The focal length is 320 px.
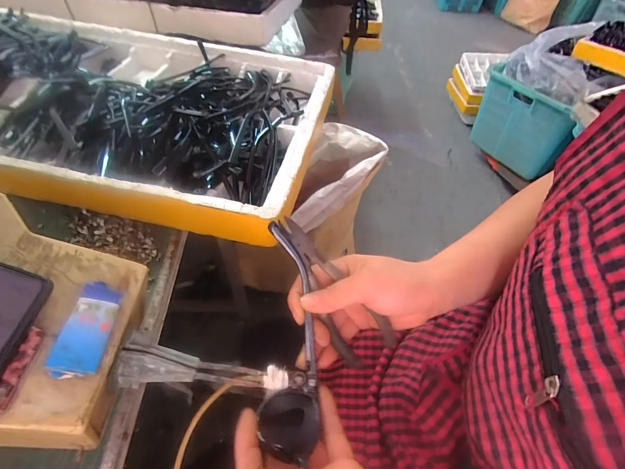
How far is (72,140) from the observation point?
15.28 inches

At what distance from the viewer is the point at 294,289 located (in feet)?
0.946

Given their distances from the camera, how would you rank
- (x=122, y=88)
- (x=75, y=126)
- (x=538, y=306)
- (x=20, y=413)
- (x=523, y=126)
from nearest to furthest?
(x=20, y=413)
(x=538, y=306)
(x=75, y=126)
(x=122, y=88)
(x=523, y=126)

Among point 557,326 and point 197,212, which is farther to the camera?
point 197,212

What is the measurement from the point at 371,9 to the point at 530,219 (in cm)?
187.3

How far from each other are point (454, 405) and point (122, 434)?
0.941ft

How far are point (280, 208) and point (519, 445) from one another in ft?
0.874

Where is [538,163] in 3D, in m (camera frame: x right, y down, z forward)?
(0.970, -0.303, 1.396)

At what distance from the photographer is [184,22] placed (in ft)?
2.385

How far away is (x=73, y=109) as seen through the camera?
1.464 feet

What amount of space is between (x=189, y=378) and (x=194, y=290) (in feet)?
2.810

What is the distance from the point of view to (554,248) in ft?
0.719

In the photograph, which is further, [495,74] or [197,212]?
[495,74]

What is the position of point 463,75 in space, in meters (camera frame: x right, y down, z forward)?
(0.928, -0.974, 1.992)

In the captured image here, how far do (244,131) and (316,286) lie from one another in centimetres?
25.1

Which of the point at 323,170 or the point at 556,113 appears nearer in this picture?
the point at 323,170

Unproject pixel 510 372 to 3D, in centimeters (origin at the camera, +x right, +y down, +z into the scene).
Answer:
(13.5, 9.4, 22.1)

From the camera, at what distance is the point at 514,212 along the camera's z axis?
1.085 feet

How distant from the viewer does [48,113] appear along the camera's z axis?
41.7 centimetres

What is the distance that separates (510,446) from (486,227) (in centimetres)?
18.7

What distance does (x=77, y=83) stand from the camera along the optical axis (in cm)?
48.8

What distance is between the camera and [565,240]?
21.4 cm

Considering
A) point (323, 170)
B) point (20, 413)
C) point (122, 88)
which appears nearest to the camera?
point (20, 413)
